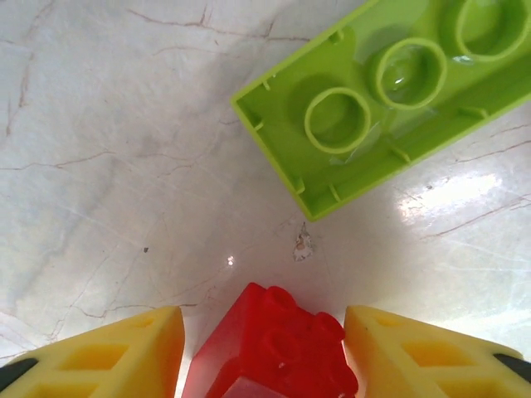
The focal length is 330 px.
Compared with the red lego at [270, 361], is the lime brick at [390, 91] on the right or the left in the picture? Right
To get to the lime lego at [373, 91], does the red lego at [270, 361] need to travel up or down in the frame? Up
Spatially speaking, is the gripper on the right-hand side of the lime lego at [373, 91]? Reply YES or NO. NO
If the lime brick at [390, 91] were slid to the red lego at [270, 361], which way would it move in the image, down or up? Down
